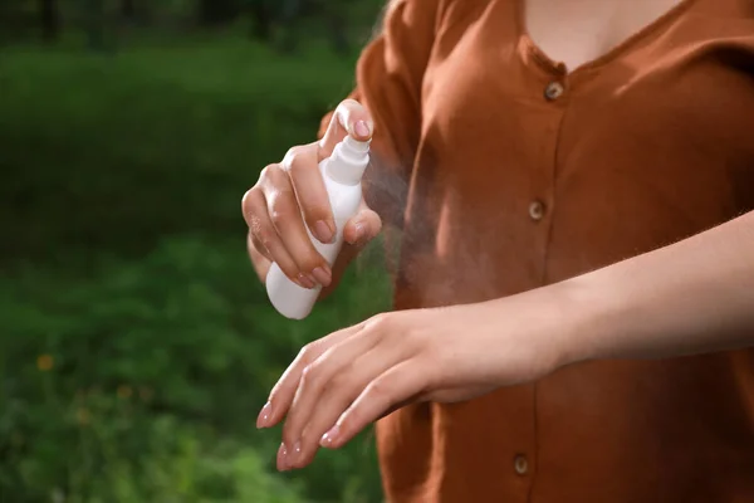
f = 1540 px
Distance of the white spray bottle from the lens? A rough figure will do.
0.92m.
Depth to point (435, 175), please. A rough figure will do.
Depth: 1.09m.
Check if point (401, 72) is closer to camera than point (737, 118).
No.
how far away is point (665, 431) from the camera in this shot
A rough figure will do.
Estimated at 1.03m.
